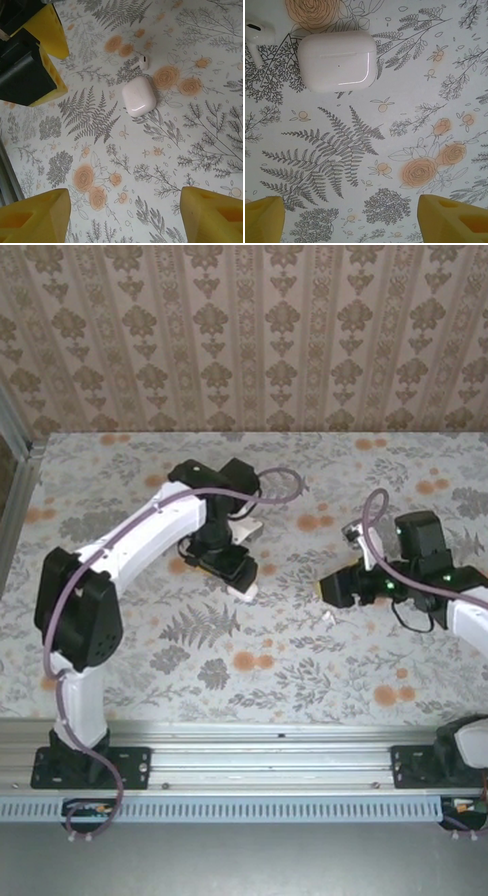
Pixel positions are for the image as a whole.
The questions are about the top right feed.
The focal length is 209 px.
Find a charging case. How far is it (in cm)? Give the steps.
Location: (337, 61)
Endpoints: (299, 64), (375, 59)
Size in pixels = sqrt((375 - 299)^2 + (64 - 59)^2) = 76 px
True size ≈ 5.8 cm
Depth = focal length * true size / size in pixels = 209 * 5.8 / 76 = 16.0 cm
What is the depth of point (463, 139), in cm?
21.6
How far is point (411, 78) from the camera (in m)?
0.184
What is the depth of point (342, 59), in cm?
15.2
